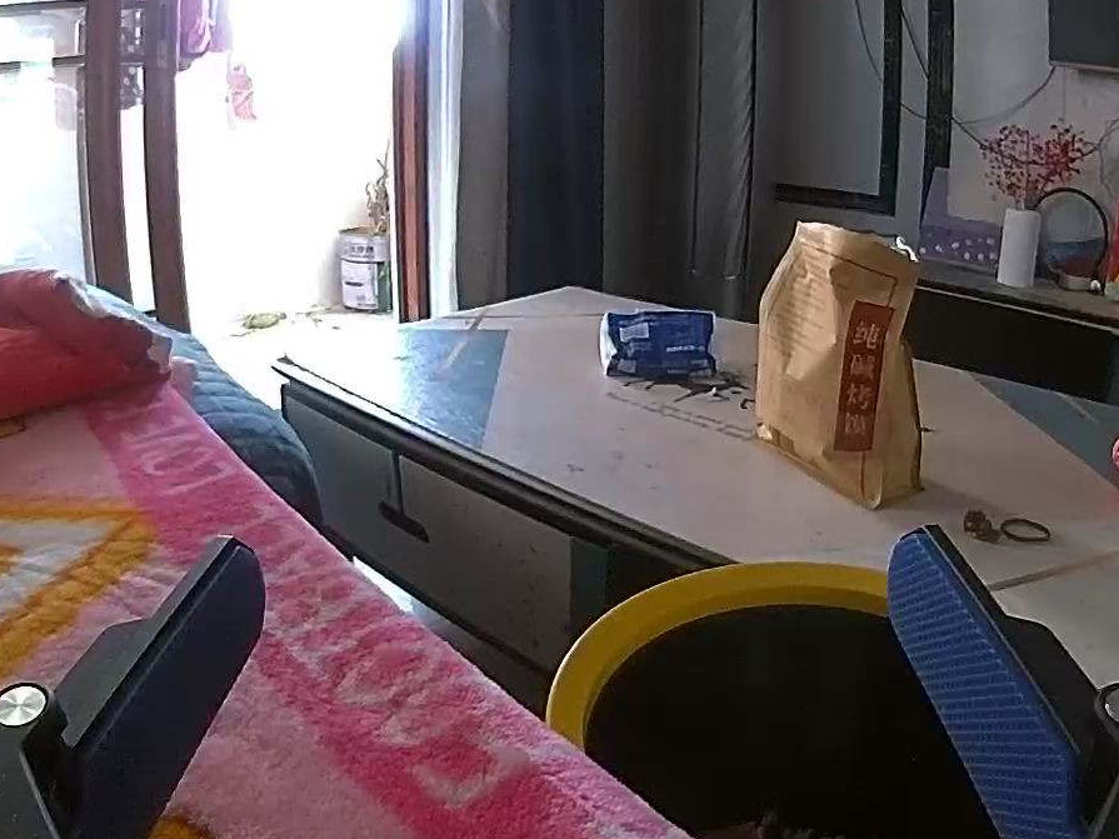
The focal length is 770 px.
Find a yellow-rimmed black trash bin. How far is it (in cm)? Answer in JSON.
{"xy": [805, 744], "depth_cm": 44.3}
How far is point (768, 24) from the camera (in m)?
2.144
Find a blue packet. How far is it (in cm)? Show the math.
Position in the image: (662, 344)
Edges: (600, 347), (712, 347)
Span in the image = 712 - 600 = 112 px
Real span: about 15.5 cm
Distance = focal length * real span / span in the image = 770 * 15.5 / 112 = 106.6 cm
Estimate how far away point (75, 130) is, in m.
1.420
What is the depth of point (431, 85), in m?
1.940
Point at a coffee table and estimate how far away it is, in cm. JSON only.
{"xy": [543, 419], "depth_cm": 91.0}
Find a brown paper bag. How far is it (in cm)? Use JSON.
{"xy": [843, 369], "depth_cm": 68.2}
